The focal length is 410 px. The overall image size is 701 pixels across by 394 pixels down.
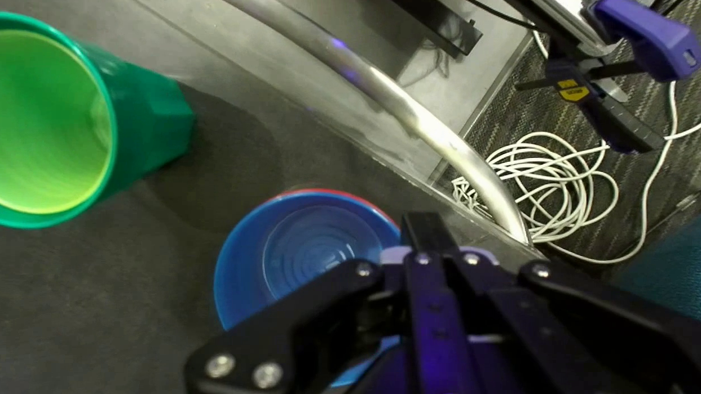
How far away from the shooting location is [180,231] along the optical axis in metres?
0.29

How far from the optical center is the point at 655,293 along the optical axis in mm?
629

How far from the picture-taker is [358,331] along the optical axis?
12.2 centimetres

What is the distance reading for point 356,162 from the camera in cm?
28.0

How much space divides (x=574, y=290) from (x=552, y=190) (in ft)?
3.81

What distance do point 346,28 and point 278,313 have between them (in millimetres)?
1075

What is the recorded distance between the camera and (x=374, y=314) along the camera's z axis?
0.12 meters

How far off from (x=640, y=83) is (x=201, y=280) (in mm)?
1275

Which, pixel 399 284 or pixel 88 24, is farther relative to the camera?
pixel 88 24

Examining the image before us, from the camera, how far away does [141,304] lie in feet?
1.00

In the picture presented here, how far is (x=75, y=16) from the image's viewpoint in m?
0.27

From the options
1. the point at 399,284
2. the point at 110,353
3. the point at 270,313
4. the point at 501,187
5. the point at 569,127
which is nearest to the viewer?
the point at 270,313

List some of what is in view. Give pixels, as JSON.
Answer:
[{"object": "pink bowl", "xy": [322, 194]}, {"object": "blue bowl", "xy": [310, 247]}]

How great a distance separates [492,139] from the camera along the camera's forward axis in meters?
1.14

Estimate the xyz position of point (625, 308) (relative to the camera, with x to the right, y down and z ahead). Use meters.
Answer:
(0.068, 0.028, 0.103)

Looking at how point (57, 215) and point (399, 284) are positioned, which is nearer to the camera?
point (399, 284)

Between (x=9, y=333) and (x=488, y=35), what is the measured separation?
1100 mm

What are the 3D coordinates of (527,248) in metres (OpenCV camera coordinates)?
(0.127, 0.037, 0.297)
